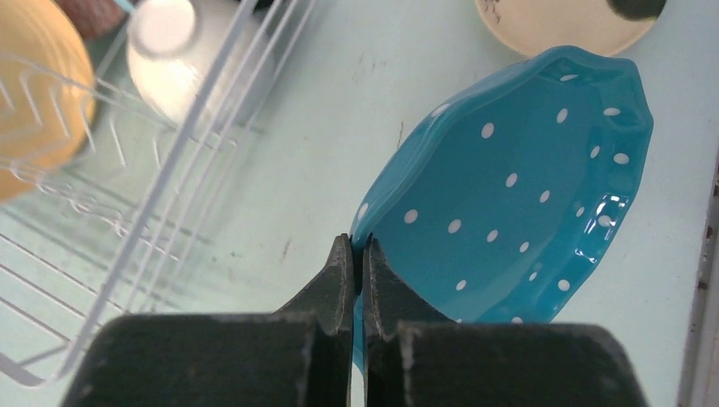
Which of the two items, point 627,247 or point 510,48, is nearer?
point 627,247

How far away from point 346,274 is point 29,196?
0.424m

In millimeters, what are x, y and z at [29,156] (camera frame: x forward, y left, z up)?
(331, 306, 43)

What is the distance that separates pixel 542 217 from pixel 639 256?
14.3 cm

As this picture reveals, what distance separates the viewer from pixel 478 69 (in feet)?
1.040

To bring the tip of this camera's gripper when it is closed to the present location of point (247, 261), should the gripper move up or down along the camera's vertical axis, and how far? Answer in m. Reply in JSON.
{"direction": "down", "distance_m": 0.035}

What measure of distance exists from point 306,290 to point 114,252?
337 millimetres

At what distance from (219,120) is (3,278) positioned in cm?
28.3

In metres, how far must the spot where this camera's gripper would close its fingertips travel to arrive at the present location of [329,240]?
0.169

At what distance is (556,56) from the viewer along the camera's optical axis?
0.147m

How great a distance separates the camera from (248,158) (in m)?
0.336

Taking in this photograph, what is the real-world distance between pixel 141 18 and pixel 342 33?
0.163m

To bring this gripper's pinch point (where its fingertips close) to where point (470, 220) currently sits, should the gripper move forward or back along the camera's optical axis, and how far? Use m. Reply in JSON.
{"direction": "forward", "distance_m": 0.027}

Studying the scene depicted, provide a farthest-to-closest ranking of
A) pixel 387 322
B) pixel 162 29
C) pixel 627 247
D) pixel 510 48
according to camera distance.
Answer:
pixel 510 48 → pixel 627 247 → pixel 162 29 → pixel 387 322

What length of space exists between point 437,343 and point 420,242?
137 millimetres

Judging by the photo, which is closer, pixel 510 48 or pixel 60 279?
pixel 510 48

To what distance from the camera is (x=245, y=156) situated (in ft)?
1.105

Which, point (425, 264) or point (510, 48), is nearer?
point (425, 264)

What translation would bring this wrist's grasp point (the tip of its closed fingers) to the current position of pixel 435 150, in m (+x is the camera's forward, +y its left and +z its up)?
(0.000, -0.031, 0.039)

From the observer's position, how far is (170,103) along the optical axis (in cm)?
27.8

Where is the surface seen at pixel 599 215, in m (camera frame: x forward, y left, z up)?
(0.213, -0.140, -0.007)

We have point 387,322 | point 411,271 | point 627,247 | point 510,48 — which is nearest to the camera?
point 387,322

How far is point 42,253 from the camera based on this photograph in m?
0.354

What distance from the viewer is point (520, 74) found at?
0.474ft

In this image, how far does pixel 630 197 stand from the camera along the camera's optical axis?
0.205 metres

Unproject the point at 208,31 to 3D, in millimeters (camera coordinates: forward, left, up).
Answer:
(260, 111, 123)

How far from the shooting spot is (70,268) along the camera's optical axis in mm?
347
